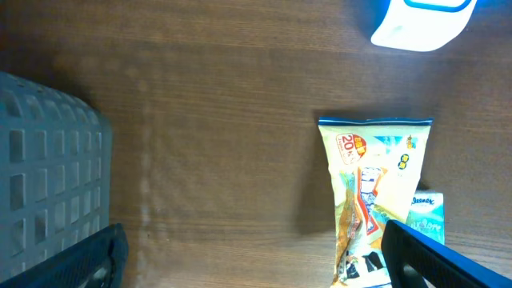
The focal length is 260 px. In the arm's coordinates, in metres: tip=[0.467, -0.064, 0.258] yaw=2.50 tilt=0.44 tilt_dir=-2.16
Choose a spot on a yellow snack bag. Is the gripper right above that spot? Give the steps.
Yellow snack bag: at (374, 147)
Going straight down, the gripper lands at: (261, 165)
Gap right in the image ≈ 0.140 m
Gap up in the image ≈ 0.027 m
Image right, in the arm's axes = (cos(yaw), sin(yaw)) = (cos(2.50), sin(2.50)) = (-0.801, 0.598)
Image up, in the arm's axes = (-sin(yaw), cos(yaw)) = (-0.598, -0.801)
Move = gap right × image right + gap up × image up = 0.140 × (-0.801, 0.598) + 0.027 × (-0.598, -0.801) = (-0.128, 0.062) m
Goal = tip + move = (0.467, -0.064) + (-0.128, 0.062) = (0.339, -0.002) m
Distance to move = √((-0.128)² + 0.062²) = 0.142 m
Lined up (within 0.02 m)? 0.142 ≥ 0.02, so no
